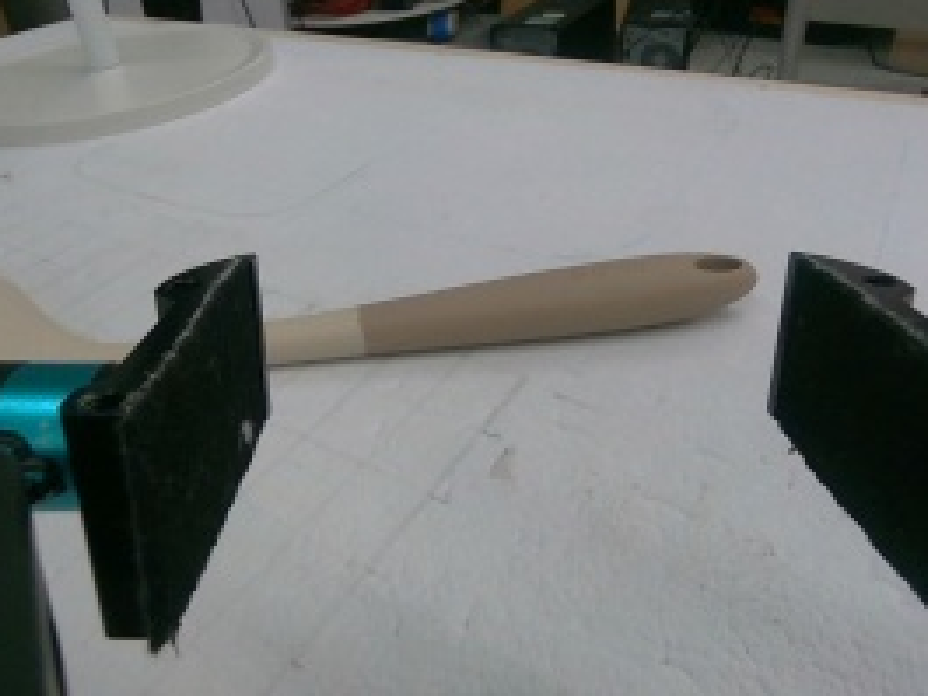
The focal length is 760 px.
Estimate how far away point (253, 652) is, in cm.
14.7
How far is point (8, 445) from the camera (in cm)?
7.0
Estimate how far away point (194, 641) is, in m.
0.150
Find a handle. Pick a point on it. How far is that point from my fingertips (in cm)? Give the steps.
Where the fingertips would meet: pixel (501, 319), depth ≈ 11.2 cm
Handle: pixel (667, 288), depth ≈ 21.6 cm
Forward = object depth − fingertip depth = 21.6 − 11.2 = 10.4 cm
Right of the fingertips ≈ 5.5 cm
Down from the fingertips ≈ -0.3 cm
Distance = √(forward² + right² + down²) = √(10.4² + 5.5² + (-0.3)²) = 11.8 cm
